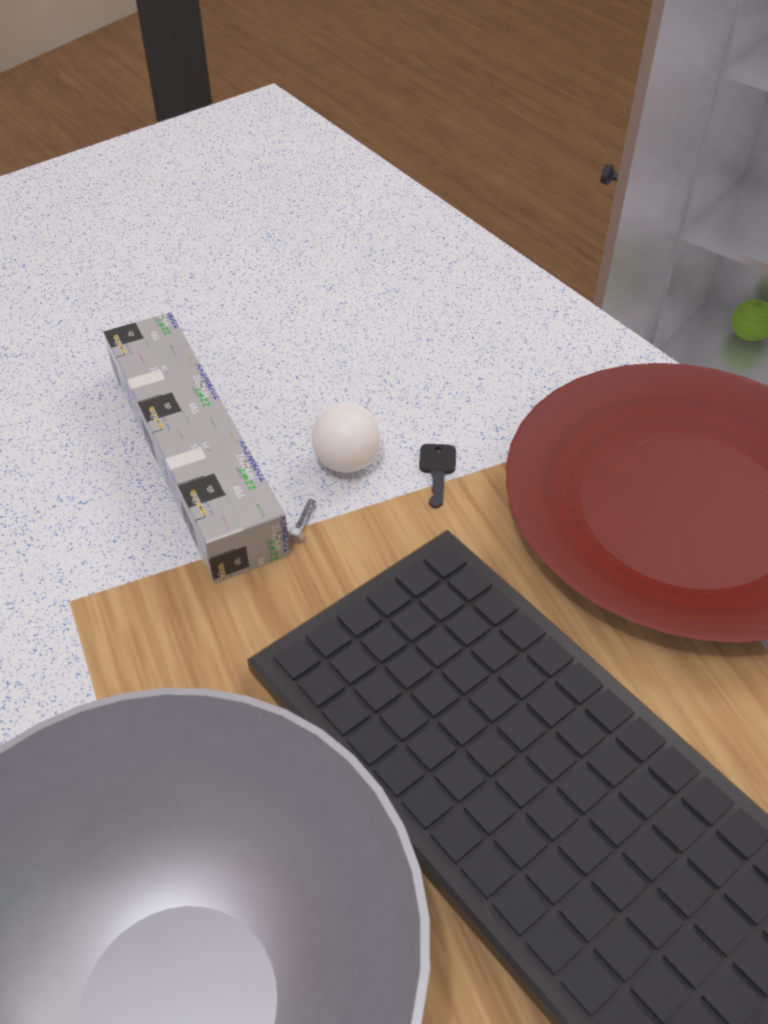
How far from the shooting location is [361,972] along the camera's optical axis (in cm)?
38.0

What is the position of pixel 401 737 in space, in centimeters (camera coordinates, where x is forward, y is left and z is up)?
(45.6, -0.8, -10.2)

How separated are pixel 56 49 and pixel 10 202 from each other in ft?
7.97

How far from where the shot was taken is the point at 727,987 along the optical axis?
0.39 meters

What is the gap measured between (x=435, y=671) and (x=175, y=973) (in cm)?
17.2

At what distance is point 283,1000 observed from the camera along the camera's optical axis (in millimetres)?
394

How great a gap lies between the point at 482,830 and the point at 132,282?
1.508ft

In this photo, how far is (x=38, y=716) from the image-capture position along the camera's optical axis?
481 mm

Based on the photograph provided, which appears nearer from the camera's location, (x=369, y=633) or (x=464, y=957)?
(x=464, y=957)

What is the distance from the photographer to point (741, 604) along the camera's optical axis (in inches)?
20.23

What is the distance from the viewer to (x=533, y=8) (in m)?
3.05

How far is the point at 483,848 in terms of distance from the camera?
1.385ft

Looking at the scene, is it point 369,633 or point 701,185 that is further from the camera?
point 701,185

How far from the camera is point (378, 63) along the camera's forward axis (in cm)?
280.8

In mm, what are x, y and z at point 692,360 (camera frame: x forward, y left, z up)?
(1959, -599, 294)

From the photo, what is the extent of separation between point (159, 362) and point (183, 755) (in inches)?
10.48

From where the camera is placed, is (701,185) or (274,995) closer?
(274,995)
